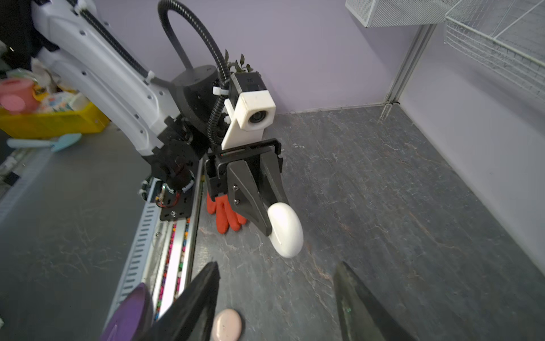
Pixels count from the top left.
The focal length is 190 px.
### Which object has the greater depth, the point at (307, 106) or the point at (469, 110)?
The point at (307, 106).

### Find the depth of the point at (51, 242). I need it in centimeters.
42.9 cm.

### Let me know whether the point at (91, 31) is farther from the camera than 60 cm. Reply YES or NO.
NO.

### Quick one: depth of the point at (182, 174) (centimeters)?
45.6 cm.

